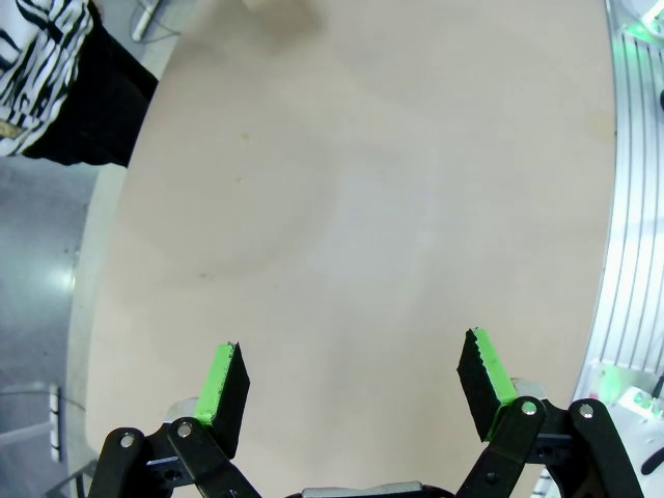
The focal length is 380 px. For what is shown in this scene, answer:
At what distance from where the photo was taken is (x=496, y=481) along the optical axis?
0.225ft

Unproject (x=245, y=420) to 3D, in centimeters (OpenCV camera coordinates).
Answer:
(-10.1, 19.3, 40.1)

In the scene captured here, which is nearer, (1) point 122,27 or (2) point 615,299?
(2) point 615,299

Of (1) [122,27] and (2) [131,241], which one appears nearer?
(2) [131,241]

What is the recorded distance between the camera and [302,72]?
0.42m

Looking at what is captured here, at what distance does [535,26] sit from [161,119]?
512mm

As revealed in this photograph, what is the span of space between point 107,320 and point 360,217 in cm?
37.2

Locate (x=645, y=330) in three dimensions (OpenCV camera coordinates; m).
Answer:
(0.480, 0.116, 0.423)

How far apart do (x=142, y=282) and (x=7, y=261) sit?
2317 mm

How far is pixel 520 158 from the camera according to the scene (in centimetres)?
35.9

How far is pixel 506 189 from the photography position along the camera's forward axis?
1.183 ft

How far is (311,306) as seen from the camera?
1.296 feet

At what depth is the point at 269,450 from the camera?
1.287 ft

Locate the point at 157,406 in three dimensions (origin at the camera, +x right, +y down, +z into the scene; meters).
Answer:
(-0.229, 0.198, 0.429)

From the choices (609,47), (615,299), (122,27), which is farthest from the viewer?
(122,27)

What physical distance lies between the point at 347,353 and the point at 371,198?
16.4 centimetres

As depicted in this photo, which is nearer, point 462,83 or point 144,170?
point 462,83

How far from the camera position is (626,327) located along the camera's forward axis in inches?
17.06

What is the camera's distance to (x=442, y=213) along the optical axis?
1.225 ft

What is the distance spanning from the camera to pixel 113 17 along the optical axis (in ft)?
5.70

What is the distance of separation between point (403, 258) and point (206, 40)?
40.7cm

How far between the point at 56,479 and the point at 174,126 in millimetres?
2552

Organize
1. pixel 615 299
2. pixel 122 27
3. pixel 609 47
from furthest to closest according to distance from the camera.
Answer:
1. pixel 122 27
2. pixel 615 299
3. pixel 609 47
